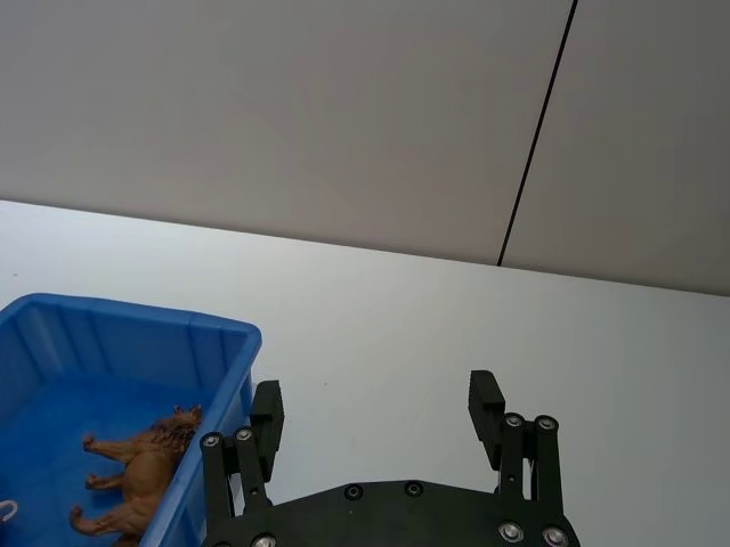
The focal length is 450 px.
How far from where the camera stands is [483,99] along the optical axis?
44.0 cm

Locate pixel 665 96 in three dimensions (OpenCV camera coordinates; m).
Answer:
(0.282, -0.166, 0.415)

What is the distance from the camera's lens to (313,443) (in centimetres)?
32.7

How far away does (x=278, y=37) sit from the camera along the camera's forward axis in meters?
0.432

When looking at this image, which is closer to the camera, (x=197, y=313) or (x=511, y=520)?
(x=511, y=520)

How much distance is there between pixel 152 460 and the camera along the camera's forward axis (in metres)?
0.271

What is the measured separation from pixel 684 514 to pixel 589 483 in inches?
2.44

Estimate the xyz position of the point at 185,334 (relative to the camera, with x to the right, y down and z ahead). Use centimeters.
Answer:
(-12.6, 4.3, 31.8)

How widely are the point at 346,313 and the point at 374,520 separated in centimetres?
34.0

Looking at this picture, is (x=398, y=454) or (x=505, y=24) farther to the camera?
(x=505, y=24)

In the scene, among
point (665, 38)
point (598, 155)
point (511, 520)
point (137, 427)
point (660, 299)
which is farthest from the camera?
point (660, 299)

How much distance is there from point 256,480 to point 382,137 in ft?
1.326

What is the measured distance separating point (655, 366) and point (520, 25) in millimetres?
340

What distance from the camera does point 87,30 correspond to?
1.475 feet

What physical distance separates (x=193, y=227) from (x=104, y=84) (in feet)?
0.582

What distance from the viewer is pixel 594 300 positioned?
0.495m

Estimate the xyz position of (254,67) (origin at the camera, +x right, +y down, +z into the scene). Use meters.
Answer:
(-0.109, -0.208, 0.450)

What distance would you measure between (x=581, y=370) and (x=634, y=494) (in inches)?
4.60

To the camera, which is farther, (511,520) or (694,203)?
(694,203)

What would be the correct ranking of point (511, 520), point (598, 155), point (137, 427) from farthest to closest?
point (598, 155), point (137, 427), point (511, 520)

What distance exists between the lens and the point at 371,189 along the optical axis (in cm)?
50.9

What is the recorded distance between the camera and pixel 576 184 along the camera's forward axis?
0.474m

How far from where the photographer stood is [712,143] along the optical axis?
0.430 m
